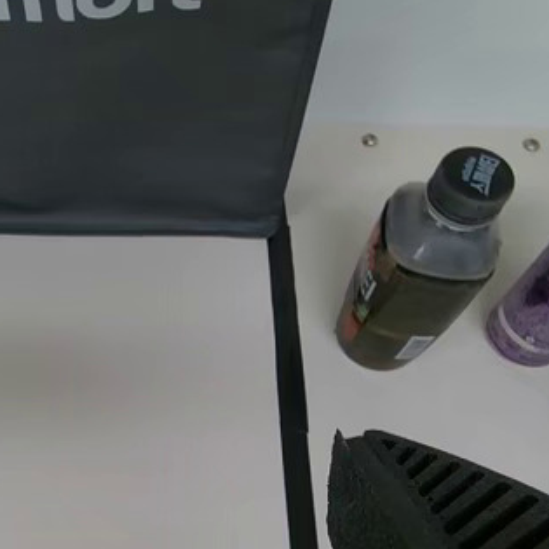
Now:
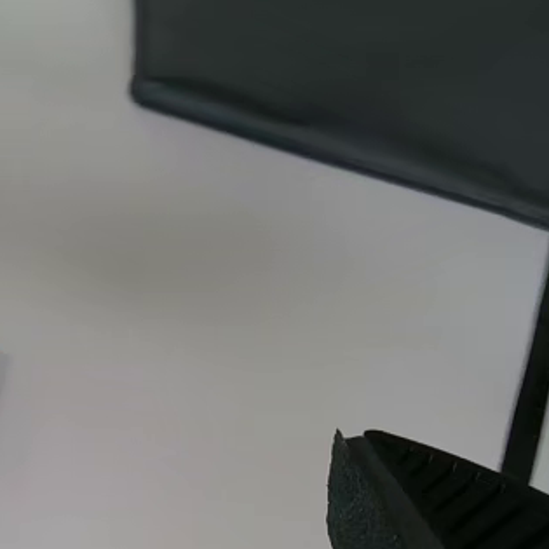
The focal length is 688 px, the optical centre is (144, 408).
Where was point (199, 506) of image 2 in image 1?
[44, 531]
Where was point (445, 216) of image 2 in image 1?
[182, 250]
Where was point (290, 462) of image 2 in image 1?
[110, 472]
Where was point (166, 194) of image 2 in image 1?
out of view
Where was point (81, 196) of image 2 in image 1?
out of view
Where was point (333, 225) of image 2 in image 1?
[96, 279]
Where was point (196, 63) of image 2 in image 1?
out of view
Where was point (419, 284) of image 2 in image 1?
[176, 305]
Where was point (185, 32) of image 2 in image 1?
out of view
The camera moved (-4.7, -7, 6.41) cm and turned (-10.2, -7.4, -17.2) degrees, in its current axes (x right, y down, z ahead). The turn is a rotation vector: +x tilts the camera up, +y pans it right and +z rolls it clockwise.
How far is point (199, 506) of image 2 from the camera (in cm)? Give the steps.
In image 1: (44, 531)
Lens distortion: small
With the camera's turn undone = (44, 531) rotated by (10.2, 7.4, 17.2) degrees = (120, 387)
Parallax in y = 387 - 506 = -119 px
Pixels from centre = 387 - 408 = -21 px
Depth = (focal length * move down - pixels from centre * move ahead) / parallax = (688 * (-7) - (-21) * 6.41) / (-119) = (-4816 - (-134.61)) / (-119) = -4681.39 / (-119) = 39.3 cm
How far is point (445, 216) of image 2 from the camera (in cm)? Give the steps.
In image 1: (182, 250)
Lens distortion: small
With the camera's turn undone = (182, 250) rotated by (10.2, 7.4, 17.2) degrees = (344, 145)
Parallax in x = 344 - 445 = -101 px
Pixels from centre = 344 - 144 = 200 px
Depth = (focal length * move right - pixels from centre * move ahead) / parallax = (688 * (-4.7) - 200 * 6.41) / (-101) = (-3233.6 - 1282) / (-101) = -4515.6 / (-101) = 44.7 cm
